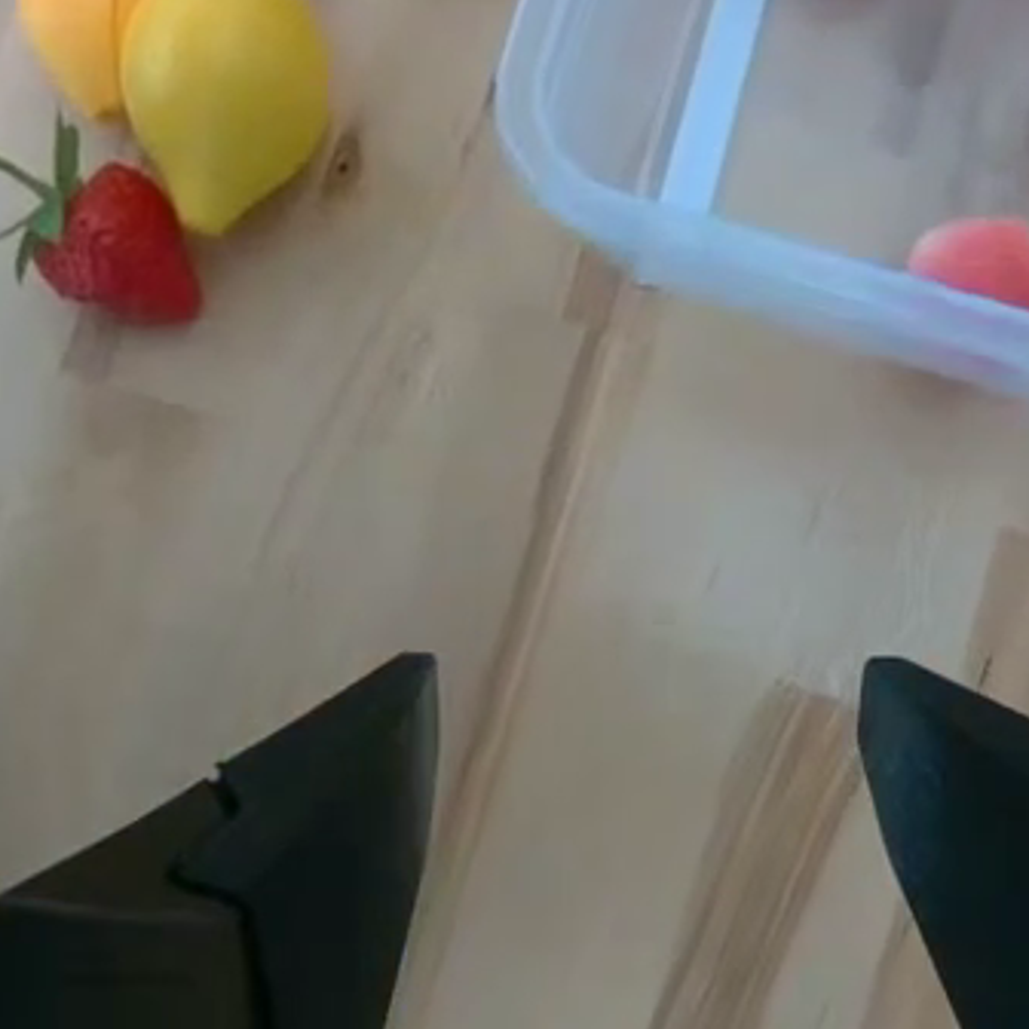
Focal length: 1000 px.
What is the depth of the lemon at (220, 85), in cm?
21.8
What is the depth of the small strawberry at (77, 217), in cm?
22.4
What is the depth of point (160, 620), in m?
0.224
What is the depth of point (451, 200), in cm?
23.5
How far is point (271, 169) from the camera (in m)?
0.217
